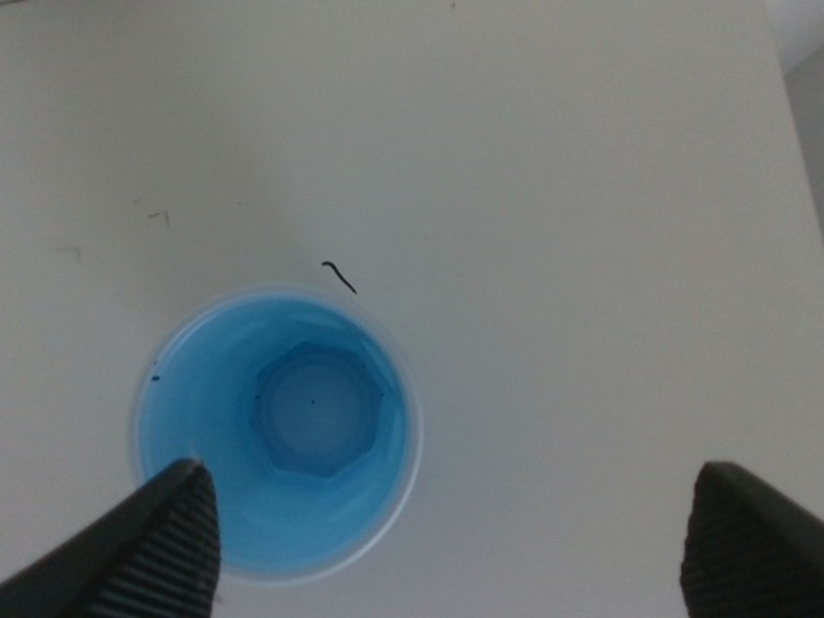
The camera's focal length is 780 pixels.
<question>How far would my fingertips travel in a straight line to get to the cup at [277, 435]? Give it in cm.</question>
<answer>17 centimeters.</answer>
